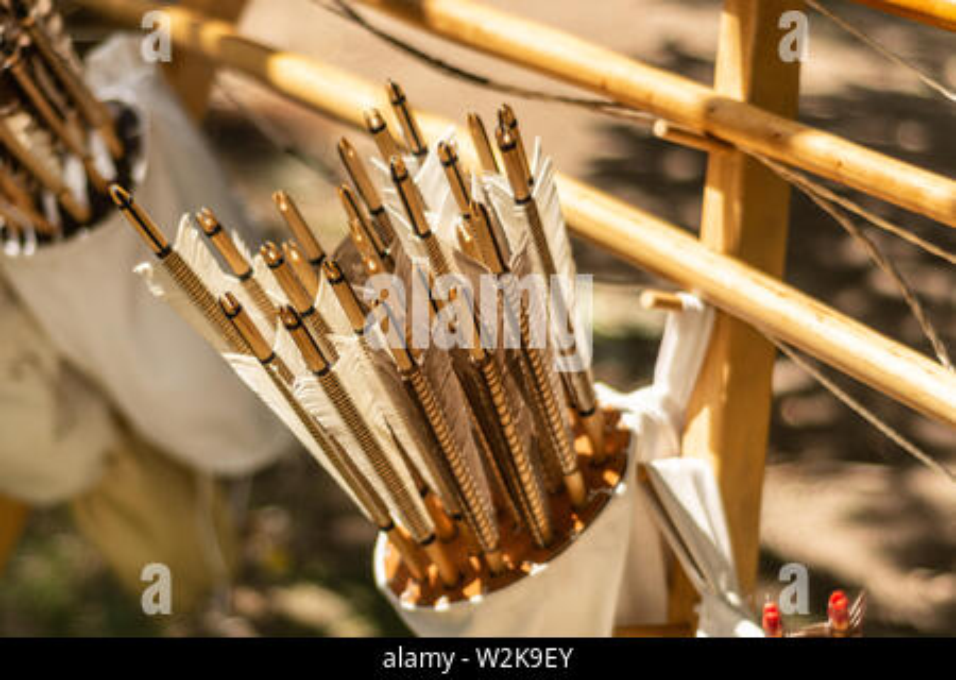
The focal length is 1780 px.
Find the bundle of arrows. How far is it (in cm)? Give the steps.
Location: (421, 351)
Edges: (285, 194), (566, 547)
Apparent size = sqrt((566 - 285)**2 + (547 - 194)**2) = 451 px
True size ~ 21.0 cm
Depth = focal length * true size / apparent size = 1780 * 21.0 / 451 = 82.9 cm
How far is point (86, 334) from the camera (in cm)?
118.0
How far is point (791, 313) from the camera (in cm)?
84.9
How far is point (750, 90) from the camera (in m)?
0.91
